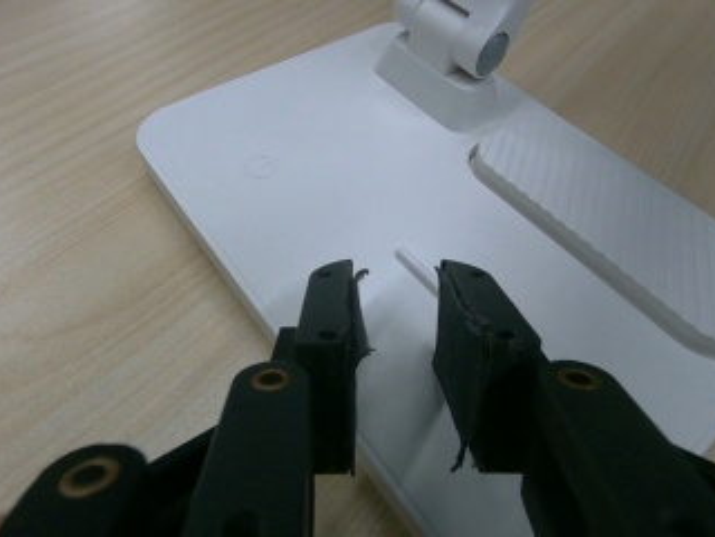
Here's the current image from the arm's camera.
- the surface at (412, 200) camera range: 13.9 cm
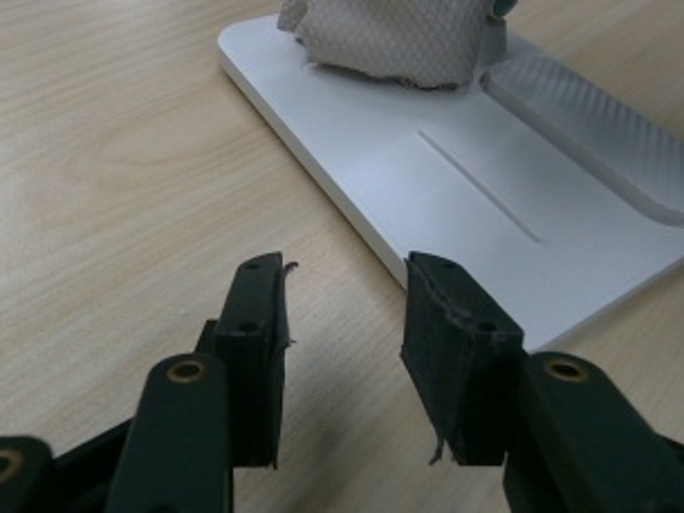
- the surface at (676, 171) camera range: 16.3 cm
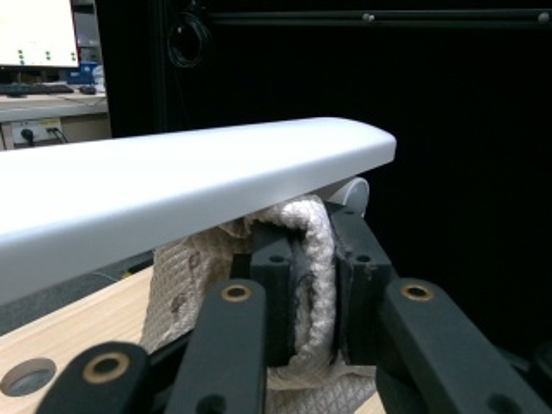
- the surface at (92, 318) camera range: 47.6 cm
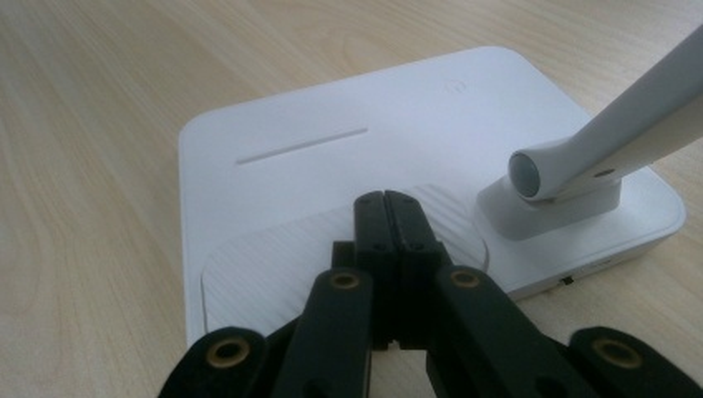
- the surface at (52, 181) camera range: 16.1 cm
